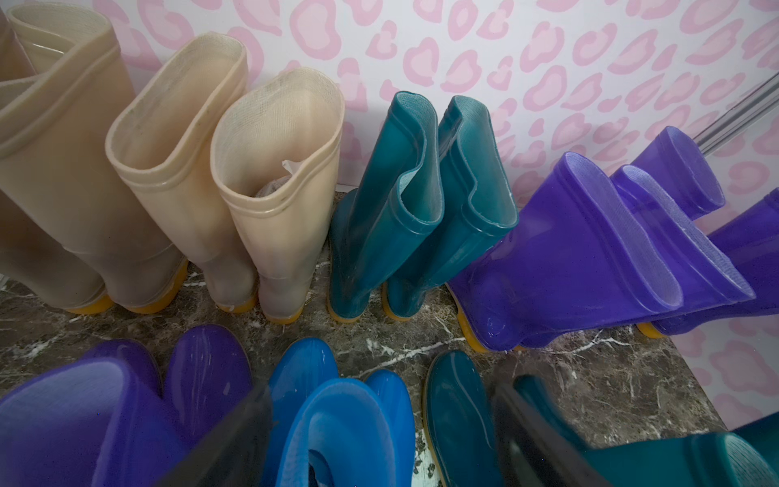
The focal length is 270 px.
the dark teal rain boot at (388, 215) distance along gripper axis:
13.1 cm
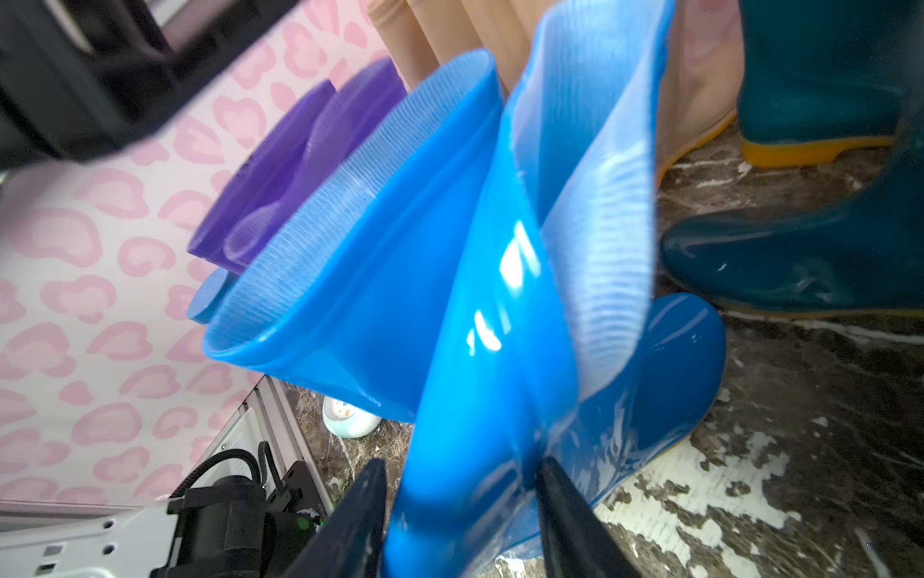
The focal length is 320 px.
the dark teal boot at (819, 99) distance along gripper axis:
24.3 cm
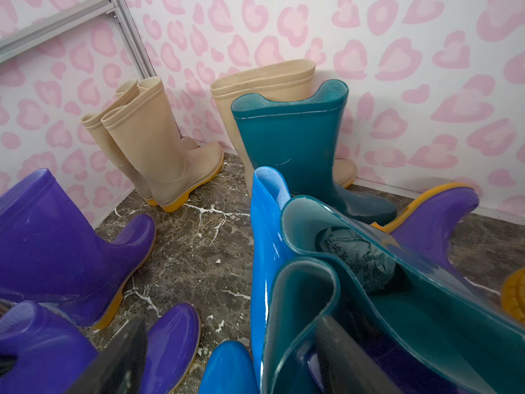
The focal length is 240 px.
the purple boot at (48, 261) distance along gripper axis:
21.6 cm
